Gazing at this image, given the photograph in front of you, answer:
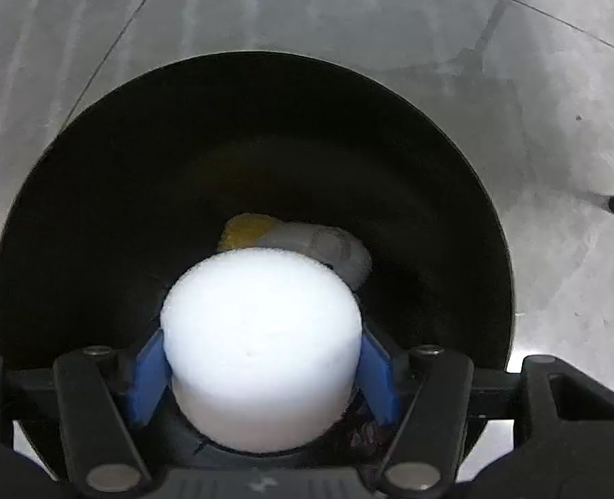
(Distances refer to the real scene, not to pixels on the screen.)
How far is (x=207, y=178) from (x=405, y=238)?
133mm

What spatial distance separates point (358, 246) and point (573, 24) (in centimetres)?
50.6

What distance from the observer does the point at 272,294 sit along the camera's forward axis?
119mm

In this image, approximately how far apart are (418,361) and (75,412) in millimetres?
66

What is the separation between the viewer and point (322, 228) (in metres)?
0.369

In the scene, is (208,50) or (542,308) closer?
(542,308)

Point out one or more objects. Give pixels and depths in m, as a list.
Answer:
- white foam cylinder (262, 341): 0.114 m
- round black bin (132, 182): 0.276 m

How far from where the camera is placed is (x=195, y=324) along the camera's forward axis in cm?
11.7

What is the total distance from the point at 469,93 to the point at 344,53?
152 millimetres

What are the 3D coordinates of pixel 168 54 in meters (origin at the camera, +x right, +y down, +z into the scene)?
(-0.157, -0.222, 0.543)

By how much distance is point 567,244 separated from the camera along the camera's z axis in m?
0.507

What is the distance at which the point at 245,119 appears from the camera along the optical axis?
0.901 feet

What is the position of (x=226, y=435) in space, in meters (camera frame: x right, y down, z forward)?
(-0.019, 0.046, 0.120)

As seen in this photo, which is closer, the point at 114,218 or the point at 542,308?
the point at 114,218

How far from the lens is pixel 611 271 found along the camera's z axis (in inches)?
19.74

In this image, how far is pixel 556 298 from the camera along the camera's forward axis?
49.0 cm

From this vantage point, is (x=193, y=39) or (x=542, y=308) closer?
(x=542, y=308)

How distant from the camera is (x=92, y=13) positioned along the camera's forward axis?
558 mm
